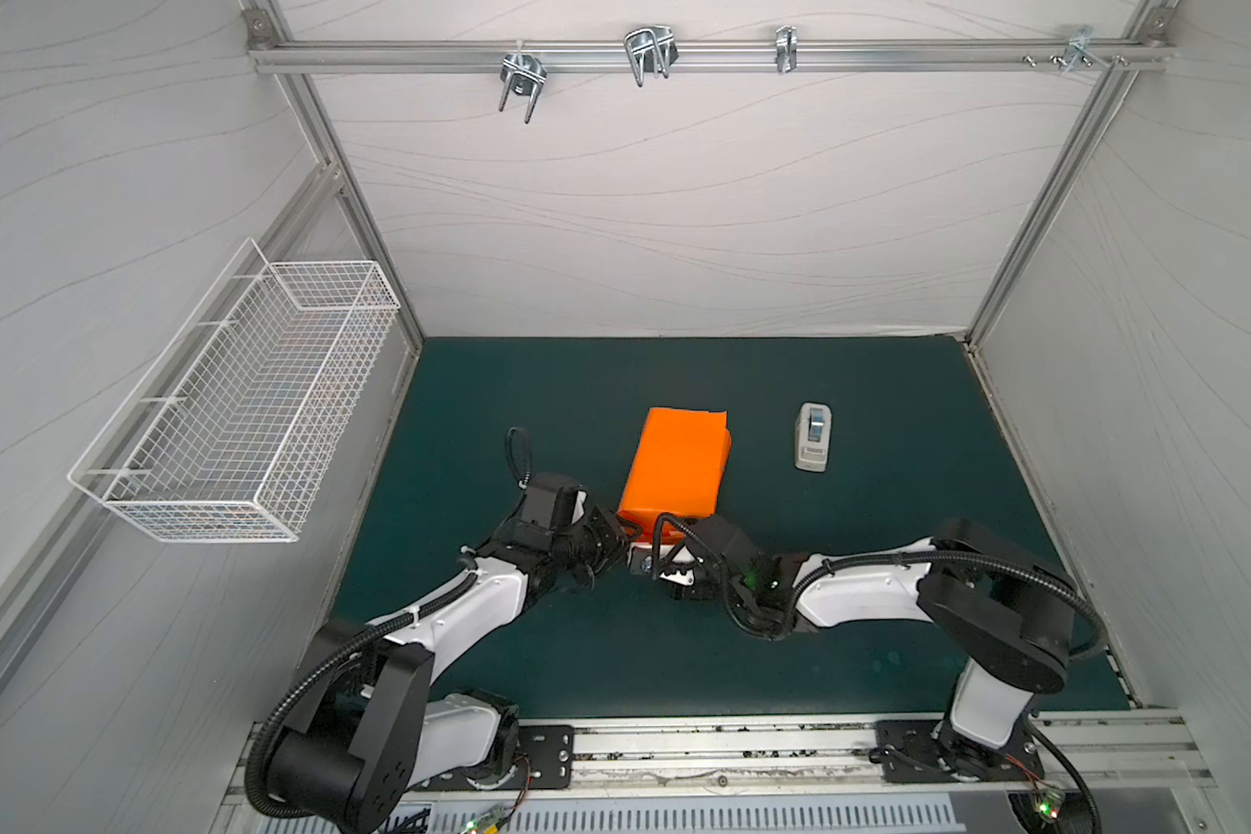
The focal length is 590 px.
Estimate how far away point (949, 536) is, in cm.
51.6
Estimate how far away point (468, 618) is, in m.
0.531
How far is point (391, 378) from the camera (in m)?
1.206
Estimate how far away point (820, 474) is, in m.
1.042
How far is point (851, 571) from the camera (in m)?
0.592
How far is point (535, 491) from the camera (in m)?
0.701
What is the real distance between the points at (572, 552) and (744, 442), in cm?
42.3
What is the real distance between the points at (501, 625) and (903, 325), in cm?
103.9
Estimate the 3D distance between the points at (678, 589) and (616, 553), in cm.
9.8
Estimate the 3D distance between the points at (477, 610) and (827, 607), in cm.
34.5
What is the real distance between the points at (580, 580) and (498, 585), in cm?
24.9
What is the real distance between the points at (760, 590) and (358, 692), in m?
0.413
